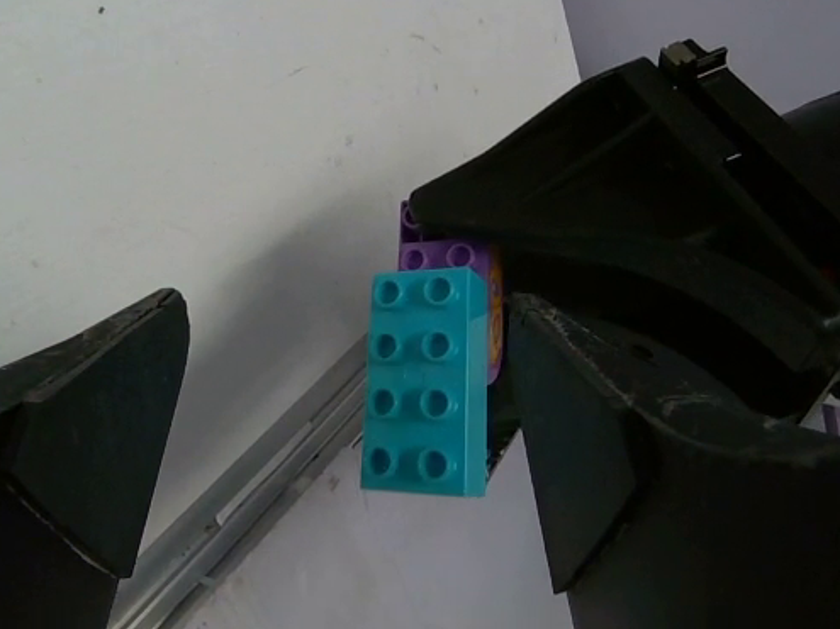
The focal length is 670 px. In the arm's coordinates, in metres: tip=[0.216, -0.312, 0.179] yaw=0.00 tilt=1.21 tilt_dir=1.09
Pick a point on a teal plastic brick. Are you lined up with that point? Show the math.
Teal plastic brick: pixel (425, 428)
Going straight down, the gripper lands at: (23, 301)
Offset right in the picture ≈ 0.044 m
Offset up in the picture ≈ -0.034 m
Picture right, in the arm's axes = (cos(yaw), sin(yaw)) = (cos(0.00), sin(0.00)) = (1.000, 0.000)
Picture up, in the arm's axes = (-sin(yaw), cos(yaw)) = (0.000, 1.000)
Move = offset right × picture right + offset up × picture up = 0.044 × (1.000, 0.000) + (-0.034) × (0.000, 1.000) = (0.044, -0.034) m
New position = tip + move = (0.216, -0.312) + (0.044, -0.034) = (0.260, -0.346) m
Distance to move = √(0.044² + (-0.034)²) = 0.056 m
Lined up (within 0.02 m)? 0.056 ≥ 0.02, so no
